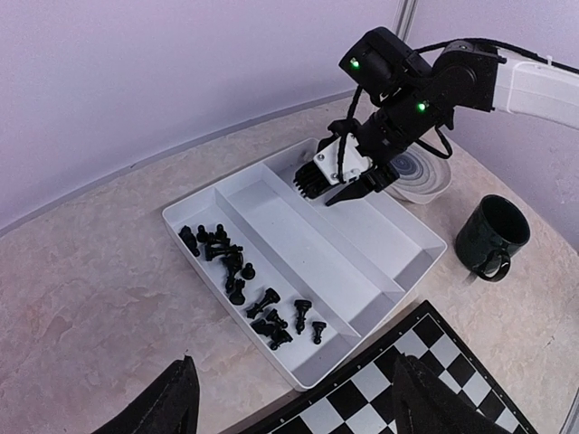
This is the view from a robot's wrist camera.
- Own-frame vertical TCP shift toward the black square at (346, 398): Down.
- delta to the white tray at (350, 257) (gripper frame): 7.5 cm right, 13.0 cm down, 26.8 cm forward.
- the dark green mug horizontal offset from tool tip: 25.5 cm right.
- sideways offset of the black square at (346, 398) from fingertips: 5.5 cm right.
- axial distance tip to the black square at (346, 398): 10.7 cm.
